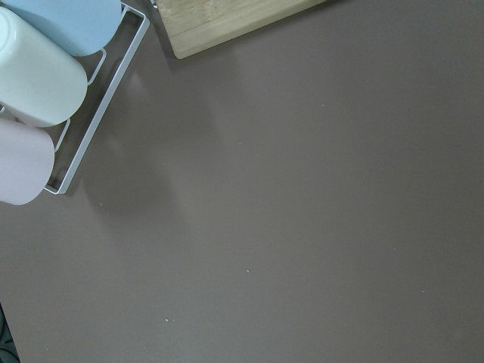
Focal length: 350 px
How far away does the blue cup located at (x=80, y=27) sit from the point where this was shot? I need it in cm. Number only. 29.5
